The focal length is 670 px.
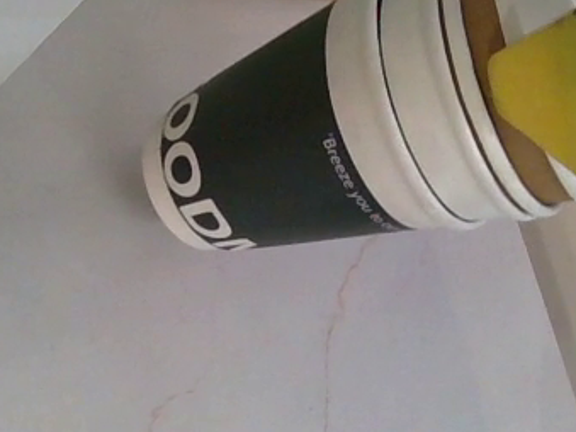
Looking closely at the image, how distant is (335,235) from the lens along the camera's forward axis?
0.716 ft

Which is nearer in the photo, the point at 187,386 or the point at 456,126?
the point at 456,126

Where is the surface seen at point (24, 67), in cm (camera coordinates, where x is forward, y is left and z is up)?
(26.5, 10.7, 6.0)

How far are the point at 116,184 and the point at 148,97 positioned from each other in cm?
5.1

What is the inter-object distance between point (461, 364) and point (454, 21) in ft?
1.070

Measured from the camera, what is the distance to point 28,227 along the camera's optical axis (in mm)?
246

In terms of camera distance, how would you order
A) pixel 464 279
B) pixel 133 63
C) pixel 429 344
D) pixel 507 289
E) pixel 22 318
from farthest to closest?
1. pixel 507 289
2. pixel 464 279
3. pixel 429 344
4. pixel 133 63
5. pixel 22 318

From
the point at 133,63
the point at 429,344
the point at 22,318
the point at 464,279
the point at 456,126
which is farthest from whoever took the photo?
the point at 464,279

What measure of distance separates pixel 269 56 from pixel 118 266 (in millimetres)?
113

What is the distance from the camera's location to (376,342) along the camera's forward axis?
15.19 inches

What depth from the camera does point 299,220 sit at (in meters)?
0.213

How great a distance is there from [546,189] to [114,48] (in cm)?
20.8

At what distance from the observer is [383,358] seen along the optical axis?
1.270 ft

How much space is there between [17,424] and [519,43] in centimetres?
19.4

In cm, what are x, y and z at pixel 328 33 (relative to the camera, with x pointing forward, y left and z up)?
(19.3, -1.1, 5.2)

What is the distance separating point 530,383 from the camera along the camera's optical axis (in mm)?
518

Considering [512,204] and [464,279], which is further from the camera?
[464,279]

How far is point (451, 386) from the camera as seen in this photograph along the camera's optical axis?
17.02 inches

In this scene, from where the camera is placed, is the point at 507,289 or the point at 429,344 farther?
the point at 507,289

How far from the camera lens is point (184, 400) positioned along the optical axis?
276 millimetres

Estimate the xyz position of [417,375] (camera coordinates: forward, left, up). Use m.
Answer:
(0.407, -0.077, -0.096)

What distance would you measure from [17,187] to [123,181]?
0.049 meters

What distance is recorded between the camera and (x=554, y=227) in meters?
0.635
